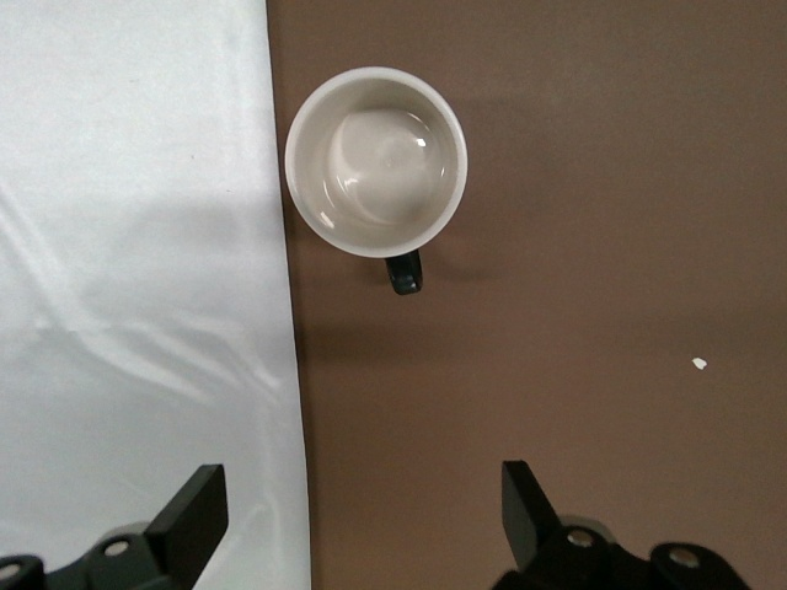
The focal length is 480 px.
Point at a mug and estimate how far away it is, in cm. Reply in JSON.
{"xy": [375, 153], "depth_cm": 32.2}
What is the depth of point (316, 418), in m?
0.392
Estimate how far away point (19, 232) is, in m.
0.361
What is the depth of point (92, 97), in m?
0.328
